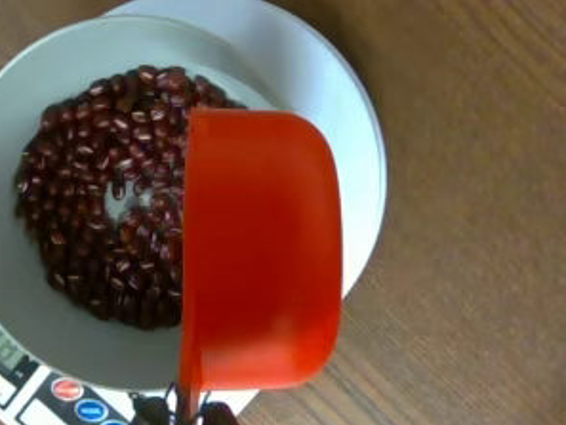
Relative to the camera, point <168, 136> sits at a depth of 22.2 cm.
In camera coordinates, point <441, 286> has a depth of 27.8 cm.
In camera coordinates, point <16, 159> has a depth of 21.3 cm.
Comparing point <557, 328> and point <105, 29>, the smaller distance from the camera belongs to point <105, 29>.
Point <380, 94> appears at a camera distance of 26.8 cm.
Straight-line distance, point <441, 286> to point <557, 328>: 5.1 cm.
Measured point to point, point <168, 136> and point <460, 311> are 14.8 cm apart.
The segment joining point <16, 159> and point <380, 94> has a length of 15.0 cm.
